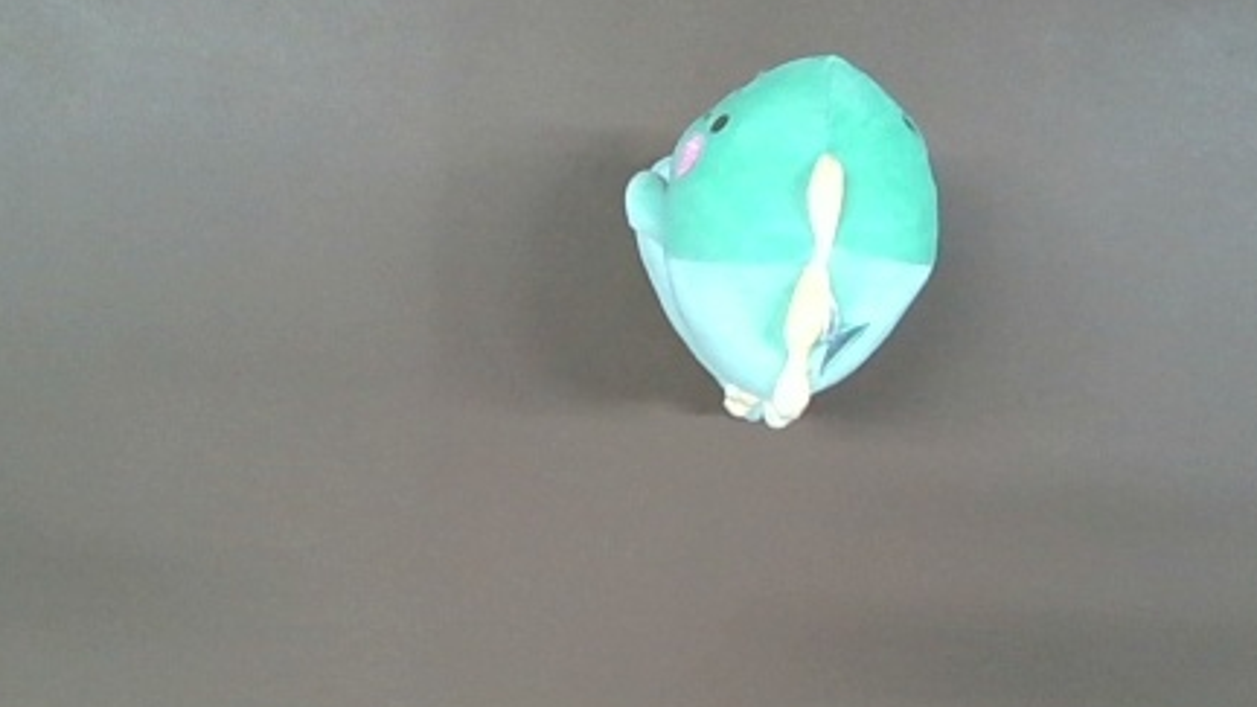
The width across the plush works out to 11.8 cm.
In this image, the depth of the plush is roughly 39.0 cm.
